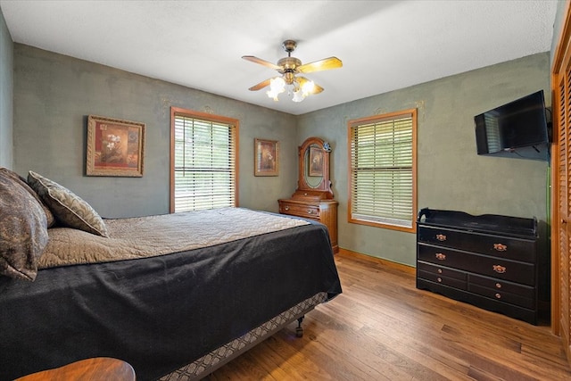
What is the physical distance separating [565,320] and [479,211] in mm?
1308

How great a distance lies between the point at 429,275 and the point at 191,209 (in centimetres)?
326

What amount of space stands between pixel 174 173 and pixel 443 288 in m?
3.65

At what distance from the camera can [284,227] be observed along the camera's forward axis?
2.14m

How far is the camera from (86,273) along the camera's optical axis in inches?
43.6

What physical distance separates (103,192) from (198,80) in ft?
5.94

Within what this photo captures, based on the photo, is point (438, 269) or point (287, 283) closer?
point (287, 283)

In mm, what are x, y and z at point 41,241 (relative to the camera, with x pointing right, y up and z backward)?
(-1032, -215, -1037)

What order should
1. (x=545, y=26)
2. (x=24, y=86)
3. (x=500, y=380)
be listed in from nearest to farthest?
(x=500, y=380) → (x=545, y=26) → (x=24, y=86)

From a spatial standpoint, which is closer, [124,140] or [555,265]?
[555,265]

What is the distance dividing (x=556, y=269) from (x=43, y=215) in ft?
12.0

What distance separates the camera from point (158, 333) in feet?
4.04

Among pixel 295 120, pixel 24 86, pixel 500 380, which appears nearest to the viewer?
pixel 500 380

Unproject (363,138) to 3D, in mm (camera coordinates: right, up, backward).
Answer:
(1303, 864, -4094)

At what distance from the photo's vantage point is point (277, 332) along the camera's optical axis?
6.72 feet

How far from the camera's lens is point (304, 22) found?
2018 mm

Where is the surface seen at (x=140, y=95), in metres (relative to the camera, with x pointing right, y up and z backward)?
(-1.83, 1.19, -3.10)

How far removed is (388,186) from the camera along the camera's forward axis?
3.81m

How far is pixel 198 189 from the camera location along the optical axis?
3734mm

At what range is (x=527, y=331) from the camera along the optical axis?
2141 millimetres

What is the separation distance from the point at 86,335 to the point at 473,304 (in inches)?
128

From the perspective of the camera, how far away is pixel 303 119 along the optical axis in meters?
4.93

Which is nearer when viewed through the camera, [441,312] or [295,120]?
[441,312]
